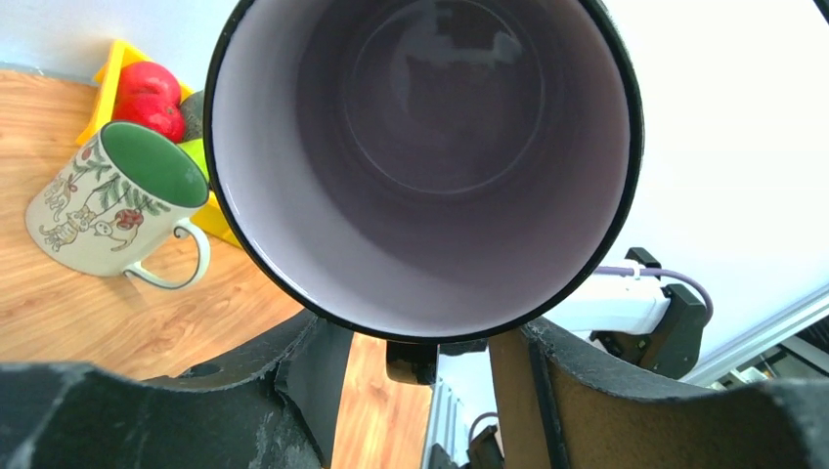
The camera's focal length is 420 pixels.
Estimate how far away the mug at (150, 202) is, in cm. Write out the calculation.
Real size ~ 14.1 cm
Edges: (84, 273), (190, 160)
Size in pixels = sqrt((190 - 84)**2 + (273 - 160)**2) = 155 px
Depth = focal length * real size / size in pixels = 420 * 14.1 / 155 = 38.2 cm
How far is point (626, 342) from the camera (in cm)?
44.7
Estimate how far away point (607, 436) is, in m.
0.055
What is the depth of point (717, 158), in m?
0.748
